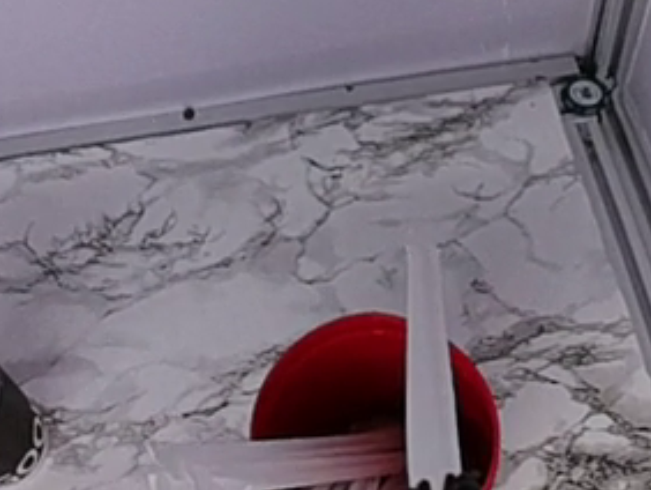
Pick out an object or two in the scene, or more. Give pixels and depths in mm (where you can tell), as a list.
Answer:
- red cup (377, 412): 419 mm
- white sachet (428, 352)

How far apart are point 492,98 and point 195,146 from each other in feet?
0.762

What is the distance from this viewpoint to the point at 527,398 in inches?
18.75

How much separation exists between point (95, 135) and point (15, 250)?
117 mm

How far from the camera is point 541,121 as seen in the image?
58.0 centimetres

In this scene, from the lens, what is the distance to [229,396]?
0.501m

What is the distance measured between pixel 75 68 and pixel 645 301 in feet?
1.489

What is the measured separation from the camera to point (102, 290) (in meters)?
0.548

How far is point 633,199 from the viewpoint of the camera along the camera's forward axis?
563 millimetres

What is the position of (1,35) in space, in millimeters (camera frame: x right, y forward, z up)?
(-247, 552, 147)

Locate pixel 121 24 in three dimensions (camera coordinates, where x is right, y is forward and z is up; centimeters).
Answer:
(-15.2, 55.7, 15.7)

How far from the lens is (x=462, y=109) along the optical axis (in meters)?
0.593

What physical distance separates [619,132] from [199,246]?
13.09 inches

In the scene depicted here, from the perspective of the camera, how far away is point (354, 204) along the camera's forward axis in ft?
1.842

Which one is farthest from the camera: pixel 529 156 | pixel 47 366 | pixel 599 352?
pixel 529 156

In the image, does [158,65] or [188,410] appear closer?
[188,410]

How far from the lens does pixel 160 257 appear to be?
21.96 inches

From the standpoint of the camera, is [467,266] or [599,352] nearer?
[599,352]
